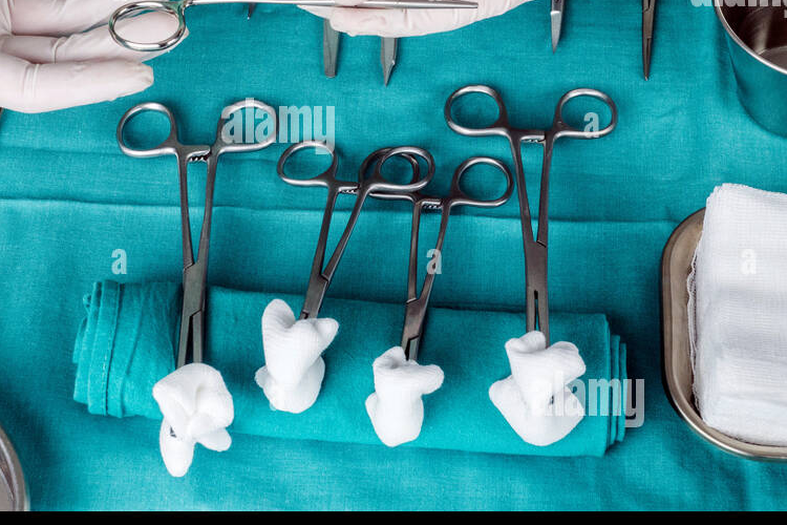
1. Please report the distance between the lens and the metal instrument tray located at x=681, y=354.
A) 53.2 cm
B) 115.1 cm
A
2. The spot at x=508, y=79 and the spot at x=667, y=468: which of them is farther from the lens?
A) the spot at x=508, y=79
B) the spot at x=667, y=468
A
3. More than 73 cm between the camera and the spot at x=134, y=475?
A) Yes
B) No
B
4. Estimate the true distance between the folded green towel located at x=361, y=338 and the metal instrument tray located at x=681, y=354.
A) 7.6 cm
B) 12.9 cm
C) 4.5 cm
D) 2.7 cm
B
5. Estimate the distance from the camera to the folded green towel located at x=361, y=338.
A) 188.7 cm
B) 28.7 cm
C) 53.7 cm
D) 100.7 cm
C
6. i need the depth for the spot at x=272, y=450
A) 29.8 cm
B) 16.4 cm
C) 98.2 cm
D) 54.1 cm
D
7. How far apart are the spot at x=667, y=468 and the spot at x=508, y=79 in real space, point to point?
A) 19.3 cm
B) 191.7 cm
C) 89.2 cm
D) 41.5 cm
A
